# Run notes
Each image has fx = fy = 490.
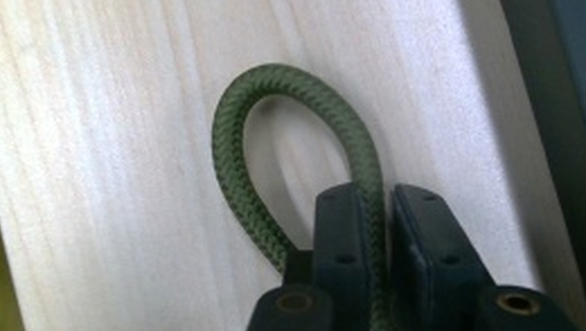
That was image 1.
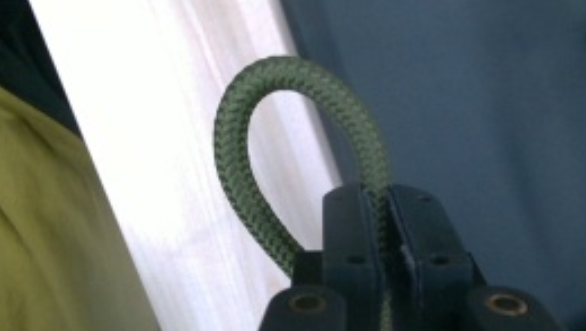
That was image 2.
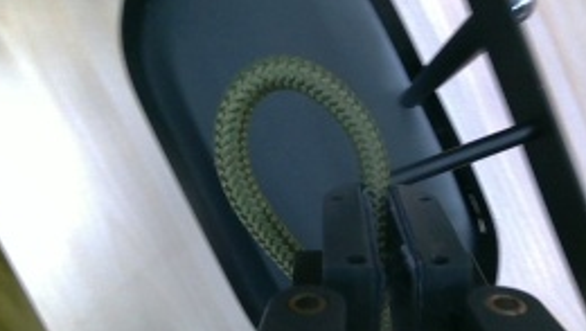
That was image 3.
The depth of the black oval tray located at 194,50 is twelve inches.
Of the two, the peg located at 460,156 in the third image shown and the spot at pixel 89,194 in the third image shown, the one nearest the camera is the peg located at 460,156 in the third image shown.
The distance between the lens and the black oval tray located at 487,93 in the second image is ten inches.
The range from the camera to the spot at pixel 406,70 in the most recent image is twelve inches.
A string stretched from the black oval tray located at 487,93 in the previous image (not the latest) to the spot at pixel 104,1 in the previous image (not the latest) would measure eight inches.
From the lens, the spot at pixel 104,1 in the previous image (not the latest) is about eleven inches away.
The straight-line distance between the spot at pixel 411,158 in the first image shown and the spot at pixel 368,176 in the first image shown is one inch.
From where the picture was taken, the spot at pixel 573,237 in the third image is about five inches away.
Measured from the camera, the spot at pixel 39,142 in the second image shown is thirteen inches away.
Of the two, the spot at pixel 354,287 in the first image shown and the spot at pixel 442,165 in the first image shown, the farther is the spot at pixel 442,165 in the first image shown.
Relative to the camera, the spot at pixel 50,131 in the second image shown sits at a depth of fourteen inches.
